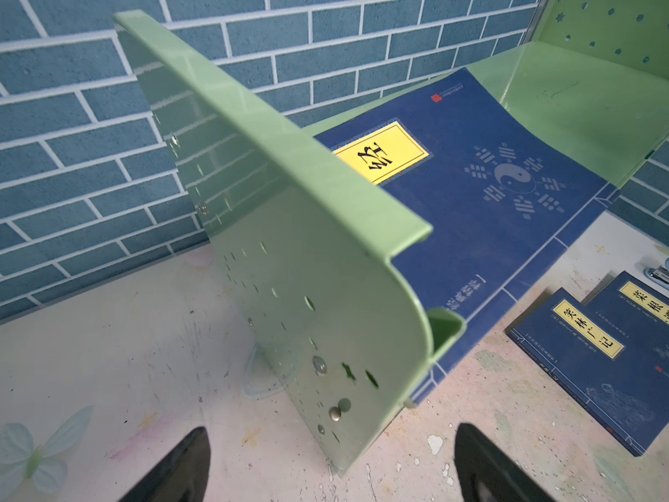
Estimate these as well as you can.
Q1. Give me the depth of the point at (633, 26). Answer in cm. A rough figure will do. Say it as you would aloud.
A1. thirty-five centimetres

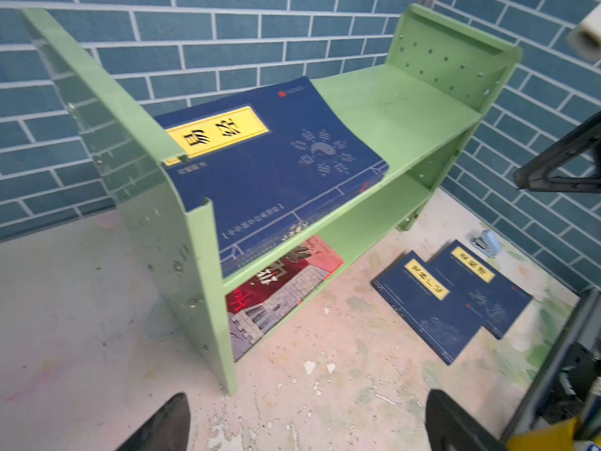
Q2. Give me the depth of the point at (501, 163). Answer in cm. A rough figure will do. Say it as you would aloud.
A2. seventy-one centimetres

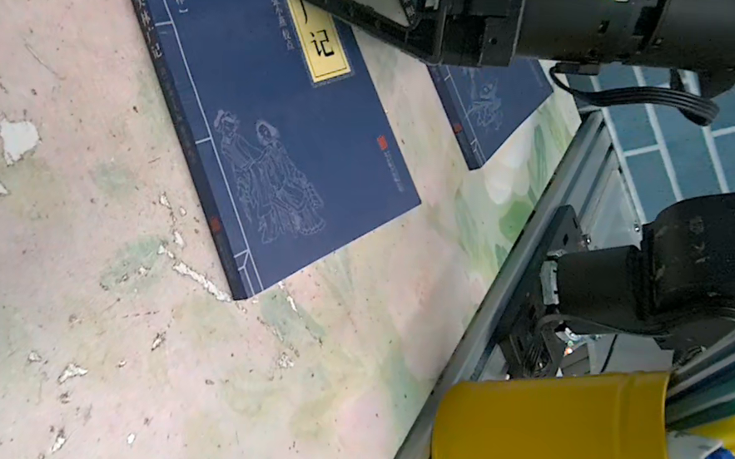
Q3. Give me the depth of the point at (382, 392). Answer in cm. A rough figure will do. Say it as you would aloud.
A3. thirty-two centimetres

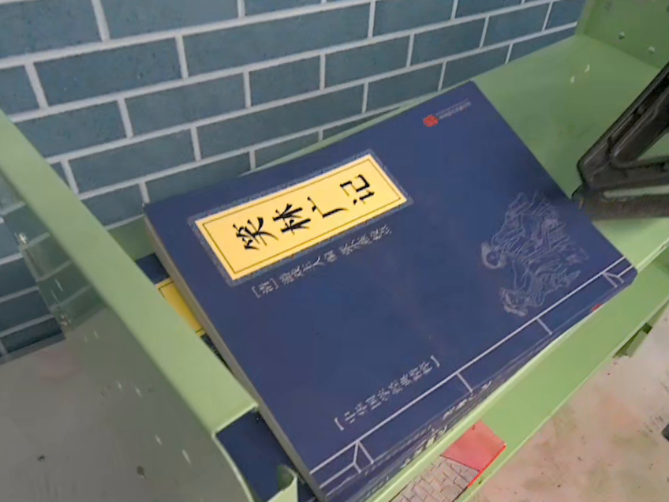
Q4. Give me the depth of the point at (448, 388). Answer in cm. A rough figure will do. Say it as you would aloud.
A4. twenty centimetres

